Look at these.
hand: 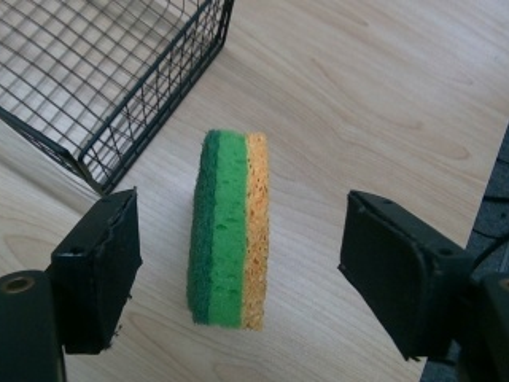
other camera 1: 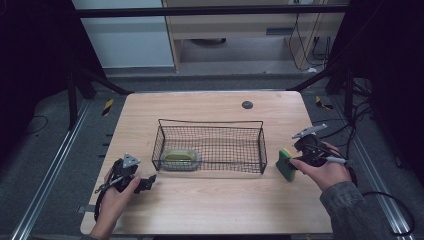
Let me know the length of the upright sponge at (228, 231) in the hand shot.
7.4cm
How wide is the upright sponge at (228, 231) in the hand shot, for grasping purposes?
2.8cm
